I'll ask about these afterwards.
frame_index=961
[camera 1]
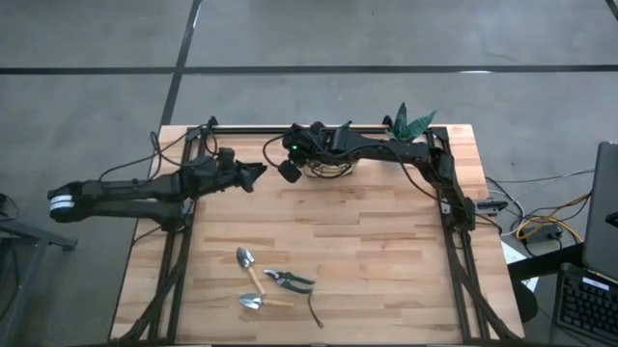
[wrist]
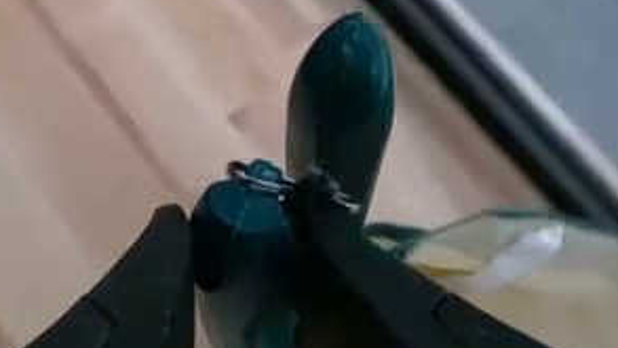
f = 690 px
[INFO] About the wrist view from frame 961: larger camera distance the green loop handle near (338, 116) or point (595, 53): point (595, 53)
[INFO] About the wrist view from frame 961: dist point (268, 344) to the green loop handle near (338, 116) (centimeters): 3.7
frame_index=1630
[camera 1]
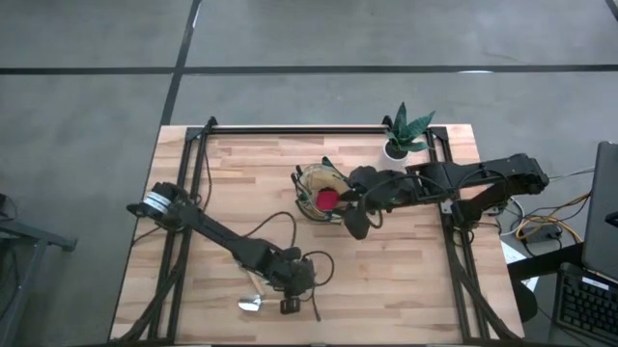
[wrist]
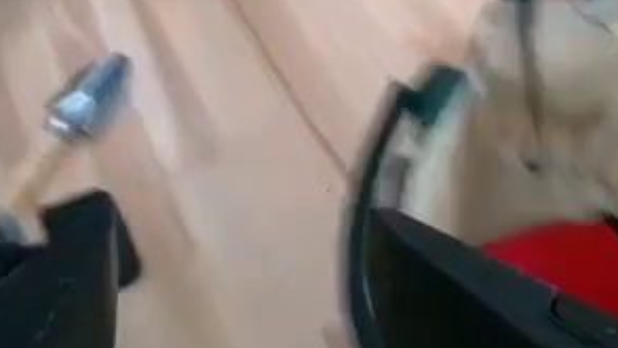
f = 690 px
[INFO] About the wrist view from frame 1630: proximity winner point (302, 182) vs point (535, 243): point (535, 243)
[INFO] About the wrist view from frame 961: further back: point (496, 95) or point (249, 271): point (496, 95)
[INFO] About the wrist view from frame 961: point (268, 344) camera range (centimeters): 10.8
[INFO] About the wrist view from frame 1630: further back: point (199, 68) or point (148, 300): point (199, 68)
